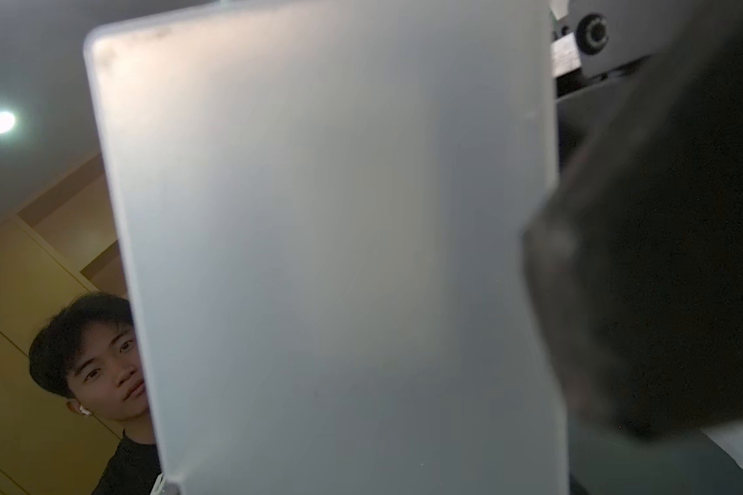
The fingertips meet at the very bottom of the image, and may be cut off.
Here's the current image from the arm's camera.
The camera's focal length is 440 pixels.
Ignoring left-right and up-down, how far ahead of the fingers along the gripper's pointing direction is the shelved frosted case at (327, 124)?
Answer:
0.3 inches more.
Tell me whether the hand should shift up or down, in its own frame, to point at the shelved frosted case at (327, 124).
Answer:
Move the gripper up.
